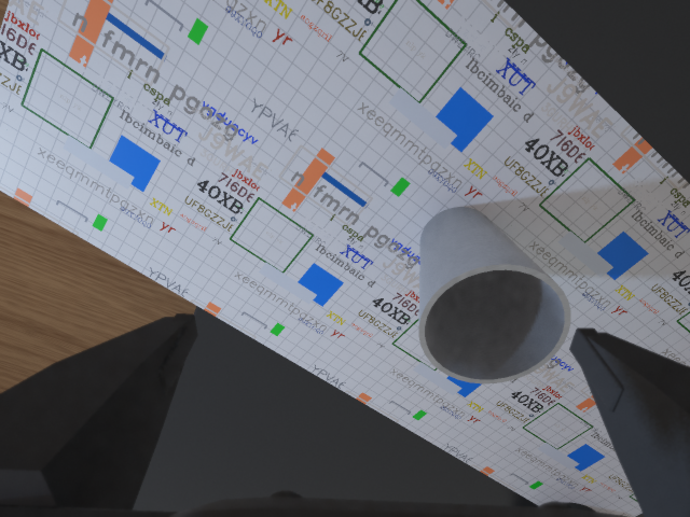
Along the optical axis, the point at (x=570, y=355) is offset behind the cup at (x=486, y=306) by 7.2 cm.
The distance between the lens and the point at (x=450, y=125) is 26.5 cm.
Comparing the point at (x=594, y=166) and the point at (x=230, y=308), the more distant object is the point at (x=230, y=308).
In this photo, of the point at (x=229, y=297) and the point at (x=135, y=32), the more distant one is the point at (x=229, y=297).
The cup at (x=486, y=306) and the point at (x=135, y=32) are 26.7 cm apart.
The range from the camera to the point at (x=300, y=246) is 31.0 cm.
